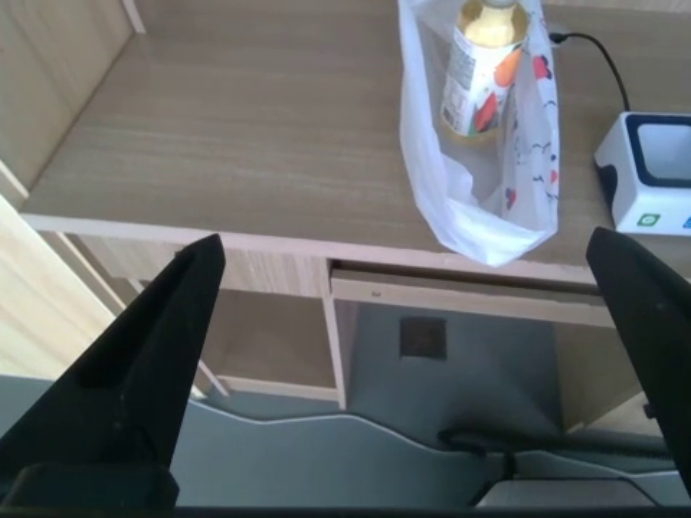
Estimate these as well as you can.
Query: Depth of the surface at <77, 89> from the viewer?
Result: Roughly 58 cm.
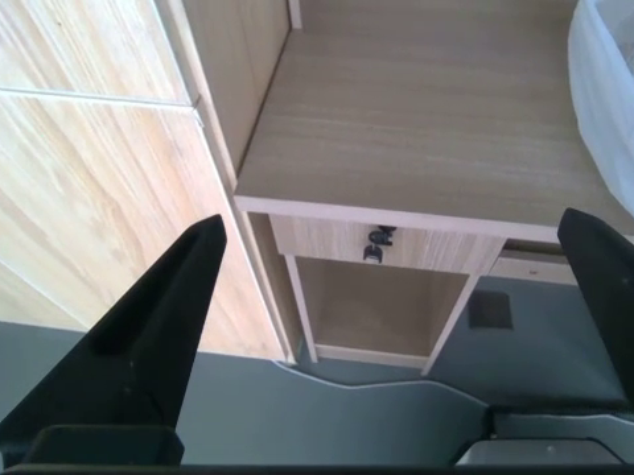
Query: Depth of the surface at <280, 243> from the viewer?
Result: Roughly 59 cm.
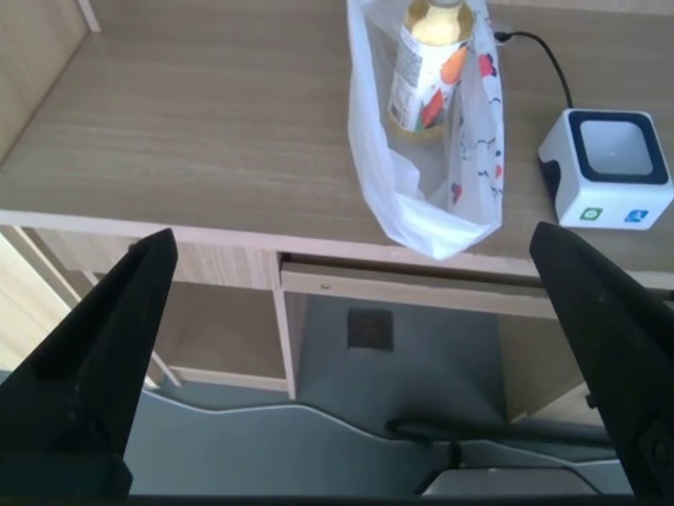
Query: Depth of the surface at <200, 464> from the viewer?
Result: Roughly 99 cm.
